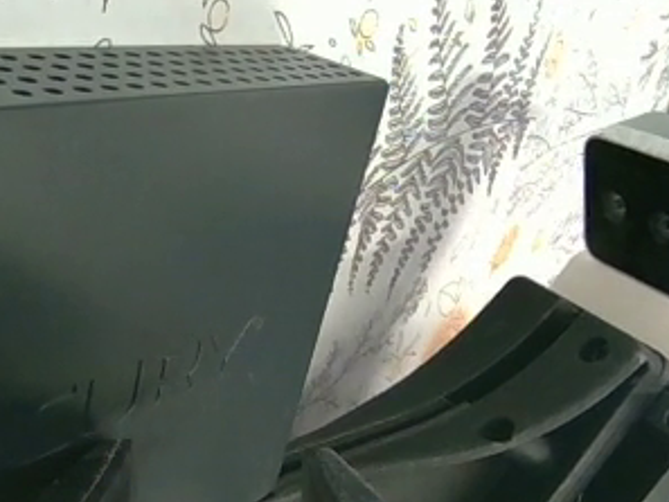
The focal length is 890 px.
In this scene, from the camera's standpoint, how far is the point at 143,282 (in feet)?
0.435

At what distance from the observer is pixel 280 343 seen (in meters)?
0.180

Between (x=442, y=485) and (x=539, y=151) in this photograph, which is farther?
(x=539, y=151)

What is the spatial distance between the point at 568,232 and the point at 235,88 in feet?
1.148

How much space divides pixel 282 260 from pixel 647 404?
0.121 metres

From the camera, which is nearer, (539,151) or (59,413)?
(59,413)

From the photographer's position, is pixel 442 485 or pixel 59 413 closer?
pixel 59 413

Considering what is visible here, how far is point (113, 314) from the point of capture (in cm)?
13.0

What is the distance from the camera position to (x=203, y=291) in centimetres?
14.8

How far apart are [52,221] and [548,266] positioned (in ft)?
1.218

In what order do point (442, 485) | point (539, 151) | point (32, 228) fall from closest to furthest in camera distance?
1. point (32, 228)
2. point (442, 485)
3. point (539, 151)

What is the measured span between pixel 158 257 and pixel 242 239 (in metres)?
0.021

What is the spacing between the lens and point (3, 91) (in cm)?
10.4

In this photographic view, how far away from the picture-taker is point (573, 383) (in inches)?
9.12

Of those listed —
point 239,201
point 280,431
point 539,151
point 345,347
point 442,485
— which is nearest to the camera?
point 239,201

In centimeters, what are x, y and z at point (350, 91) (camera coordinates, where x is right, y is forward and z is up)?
(0.2, 16.4, 2.8)

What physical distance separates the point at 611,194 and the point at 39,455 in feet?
0.624

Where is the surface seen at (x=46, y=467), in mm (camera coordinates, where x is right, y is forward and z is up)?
(-44, 130, -33)

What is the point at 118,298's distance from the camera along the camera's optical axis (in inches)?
5.08

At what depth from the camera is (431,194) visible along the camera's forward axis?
0.934 feet

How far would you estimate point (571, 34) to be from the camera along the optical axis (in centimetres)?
33.8

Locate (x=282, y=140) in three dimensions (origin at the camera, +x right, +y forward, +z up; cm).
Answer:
(-0.9, 15.1, 1.8)

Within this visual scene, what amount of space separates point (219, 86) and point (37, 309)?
0.043 metres
